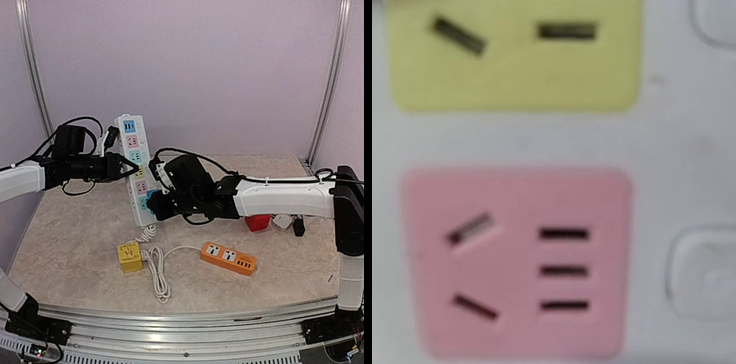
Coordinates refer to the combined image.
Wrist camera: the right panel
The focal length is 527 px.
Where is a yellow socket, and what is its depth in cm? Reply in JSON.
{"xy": [516, 49], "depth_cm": 6.6}
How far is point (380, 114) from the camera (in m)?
0.070
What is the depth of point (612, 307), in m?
0.082
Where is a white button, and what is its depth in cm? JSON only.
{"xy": [719, 274], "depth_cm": 8.0}
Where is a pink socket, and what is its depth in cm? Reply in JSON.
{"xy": [517, 264], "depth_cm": 7.9}
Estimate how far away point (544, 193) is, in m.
0.075
